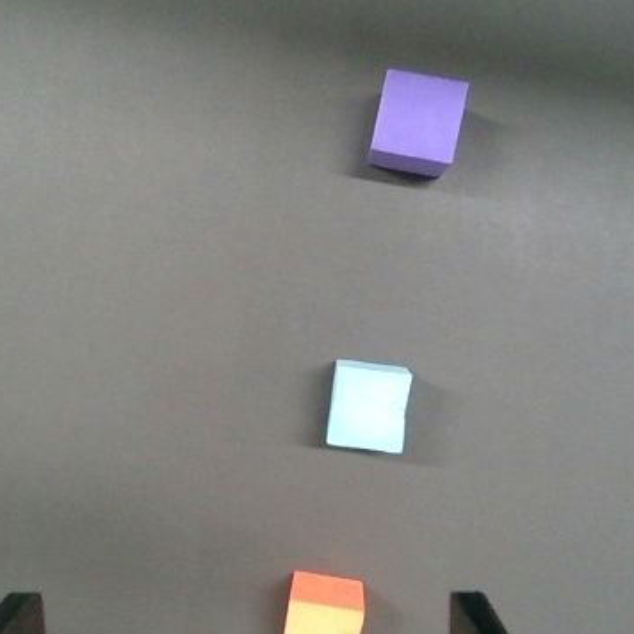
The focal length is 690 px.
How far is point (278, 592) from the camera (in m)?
0.61
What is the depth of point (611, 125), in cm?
55.4
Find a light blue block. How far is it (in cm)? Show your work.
Location: (371, 392)
Opposite edges: (364, 450), (375, 363)
Span in pixels = √((375 - 364)² + (450 - 363)²) = 88 px
Real span ≈ 7.0 cm
Distance = focal length · real span / span in pixels = 690 · 7.0 / 88 = 54.9 cm
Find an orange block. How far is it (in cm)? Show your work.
Location: (328, 606)
Opposite edges: (287, 621), (359, 633)
Span in pixels = √((359 - 287)² + (633 - 621)²) = 73 px
Real span ≈ 5.8 cm
Distance = focal length · real span / span in pixels = 690 · 5.8 / 73 = 54.8 cm
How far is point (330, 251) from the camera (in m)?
0.58
